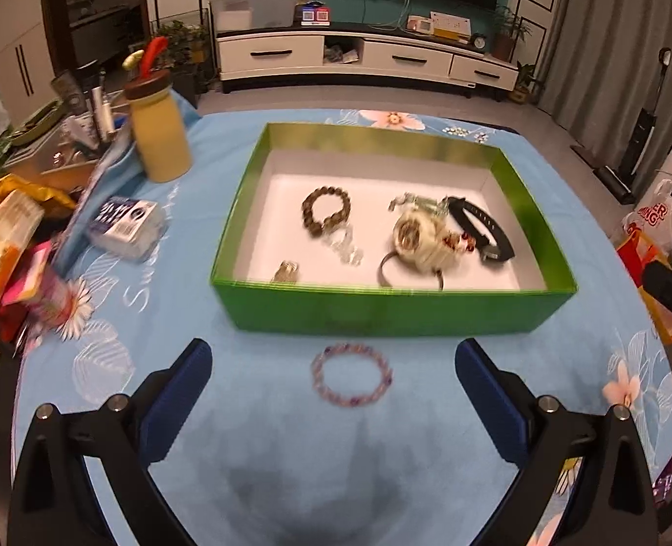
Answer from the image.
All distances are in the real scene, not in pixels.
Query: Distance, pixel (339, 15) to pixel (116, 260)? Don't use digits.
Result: two hundred three centimetres
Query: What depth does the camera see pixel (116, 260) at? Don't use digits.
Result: twenty-six centimetres
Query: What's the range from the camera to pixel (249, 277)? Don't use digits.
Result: twenty-six centimetres
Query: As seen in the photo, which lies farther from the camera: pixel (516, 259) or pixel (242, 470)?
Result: pixel (516, 259)
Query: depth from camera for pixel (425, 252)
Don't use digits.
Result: twenty-five centimetres
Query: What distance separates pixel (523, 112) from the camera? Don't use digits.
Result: one hundred eighty-one centimetres
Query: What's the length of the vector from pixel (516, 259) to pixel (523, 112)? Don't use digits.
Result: two hundred thirty-eight centimetres
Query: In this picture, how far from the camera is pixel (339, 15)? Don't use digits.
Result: one hundred forty-two centimetres
